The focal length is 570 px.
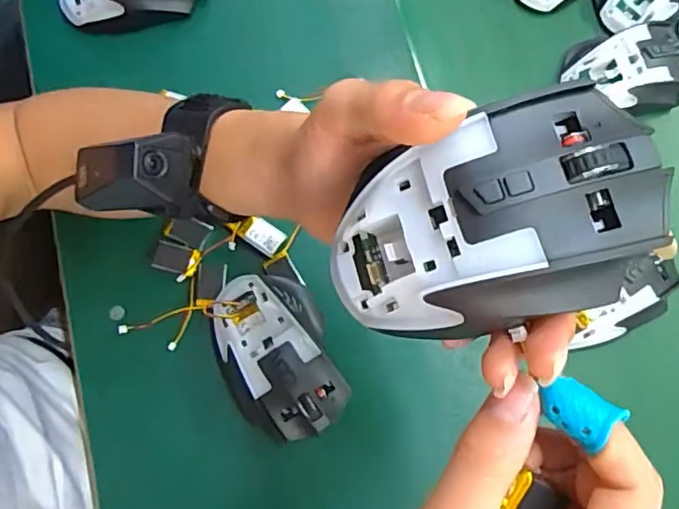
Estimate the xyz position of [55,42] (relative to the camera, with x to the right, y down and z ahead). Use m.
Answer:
(-0.245, -0.183, 0.501)

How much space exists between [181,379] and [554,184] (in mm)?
332

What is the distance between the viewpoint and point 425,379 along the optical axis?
0.43 metres

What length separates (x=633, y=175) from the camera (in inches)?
6.59

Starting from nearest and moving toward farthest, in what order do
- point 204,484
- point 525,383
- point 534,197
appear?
point 534,197 < point 525,383 < point 204,484

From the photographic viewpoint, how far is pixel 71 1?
46.5cm

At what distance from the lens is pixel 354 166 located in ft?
0.72

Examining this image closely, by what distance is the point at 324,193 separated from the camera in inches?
9.40

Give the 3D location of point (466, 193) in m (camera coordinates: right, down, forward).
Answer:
(0.039, -0.018, 0.170)

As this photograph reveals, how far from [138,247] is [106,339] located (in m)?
0.07

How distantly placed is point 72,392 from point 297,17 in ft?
1.23

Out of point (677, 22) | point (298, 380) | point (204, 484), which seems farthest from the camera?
point (677, 22)

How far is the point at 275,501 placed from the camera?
0.42 metres

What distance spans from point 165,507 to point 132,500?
0.074 feet

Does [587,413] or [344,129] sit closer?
[587,413]

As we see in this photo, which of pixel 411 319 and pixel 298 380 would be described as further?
pixel 298 380

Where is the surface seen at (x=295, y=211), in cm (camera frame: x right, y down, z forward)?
(-2.1, -2.1, 27.3)

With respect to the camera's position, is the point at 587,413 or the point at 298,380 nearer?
the point at 587,413

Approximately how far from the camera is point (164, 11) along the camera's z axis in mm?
461

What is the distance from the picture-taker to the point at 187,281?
1.393 ft

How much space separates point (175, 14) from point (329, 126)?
0.32 meters

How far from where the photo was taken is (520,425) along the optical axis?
0.19 metres

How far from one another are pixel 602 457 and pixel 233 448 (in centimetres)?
30.4
